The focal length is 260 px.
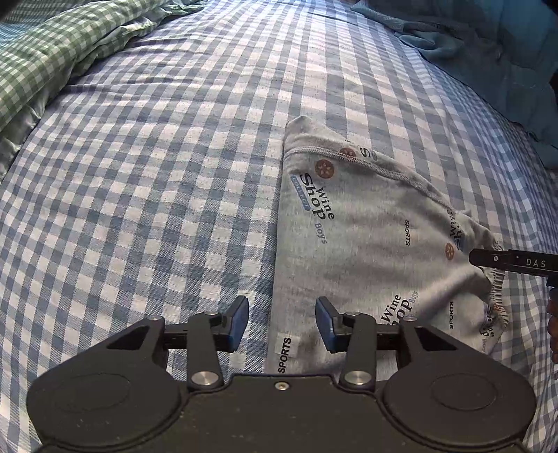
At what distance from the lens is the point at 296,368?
0.168 meters

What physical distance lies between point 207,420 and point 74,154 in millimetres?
321

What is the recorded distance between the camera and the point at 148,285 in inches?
7.57

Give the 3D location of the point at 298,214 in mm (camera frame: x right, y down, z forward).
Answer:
(13, -20, 207)

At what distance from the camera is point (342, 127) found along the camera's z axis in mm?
301

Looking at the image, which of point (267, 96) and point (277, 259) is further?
point (267, 96)

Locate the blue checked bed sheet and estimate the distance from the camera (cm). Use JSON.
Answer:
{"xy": [156, 209], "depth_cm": 21.8}

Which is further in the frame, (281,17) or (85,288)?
(281,17)

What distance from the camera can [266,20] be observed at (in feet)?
1.351

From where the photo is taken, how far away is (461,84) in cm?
51.1

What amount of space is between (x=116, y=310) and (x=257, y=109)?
0.866 feet

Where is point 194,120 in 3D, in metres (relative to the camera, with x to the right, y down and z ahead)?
(-0.100, -0.139, 0.266)

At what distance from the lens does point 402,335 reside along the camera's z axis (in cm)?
8.8

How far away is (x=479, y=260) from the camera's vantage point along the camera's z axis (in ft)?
0.700

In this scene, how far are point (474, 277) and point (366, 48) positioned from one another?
1.684ft

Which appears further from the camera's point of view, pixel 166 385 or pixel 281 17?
pixel 281 17

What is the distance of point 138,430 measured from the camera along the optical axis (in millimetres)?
37

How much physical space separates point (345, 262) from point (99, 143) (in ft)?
0.966
